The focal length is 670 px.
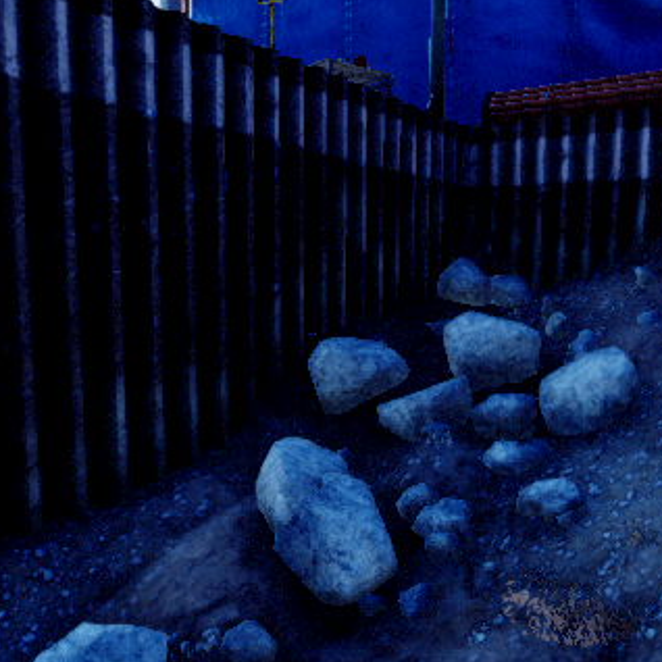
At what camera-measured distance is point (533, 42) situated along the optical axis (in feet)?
61.8

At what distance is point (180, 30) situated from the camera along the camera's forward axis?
833 cm

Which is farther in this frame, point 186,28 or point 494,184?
point 494,184

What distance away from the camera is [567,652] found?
493 cm

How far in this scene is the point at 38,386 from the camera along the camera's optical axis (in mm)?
7374

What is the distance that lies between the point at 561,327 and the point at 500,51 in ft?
40.3

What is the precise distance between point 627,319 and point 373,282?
4.31 meters

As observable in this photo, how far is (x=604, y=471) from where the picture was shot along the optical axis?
22.5ft

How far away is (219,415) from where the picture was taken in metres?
9.13

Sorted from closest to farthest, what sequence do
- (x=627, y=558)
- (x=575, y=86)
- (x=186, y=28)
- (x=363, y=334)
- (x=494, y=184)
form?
1. (x=627, y=558)
2. (x=186, y=28)
3. (x=363, y=334)
4. (x=575, y=86)
5. (x=494, y=184)

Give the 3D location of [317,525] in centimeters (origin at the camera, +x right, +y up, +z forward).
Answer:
(-9, -187, 641)

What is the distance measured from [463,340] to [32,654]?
6.52 meters

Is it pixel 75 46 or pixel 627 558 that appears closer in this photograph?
pixel 627 558

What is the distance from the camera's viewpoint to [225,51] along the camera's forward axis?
9.03m

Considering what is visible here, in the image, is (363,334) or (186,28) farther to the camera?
(363,334)

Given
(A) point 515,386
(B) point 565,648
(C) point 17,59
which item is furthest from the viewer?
(A) point 515,386

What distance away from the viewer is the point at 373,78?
13.8 meters

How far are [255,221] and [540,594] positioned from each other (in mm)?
6186

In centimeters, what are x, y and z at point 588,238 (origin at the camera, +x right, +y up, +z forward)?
(497, 176, 1223)

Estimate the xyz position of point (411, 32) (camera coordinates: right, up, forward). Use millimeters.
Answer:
(2725, 9565, 21531)

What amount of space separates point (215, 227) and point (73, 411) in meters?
2.85

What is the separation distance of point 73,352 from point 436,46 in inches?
404

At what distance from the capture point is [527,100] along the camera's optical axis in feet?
42.8
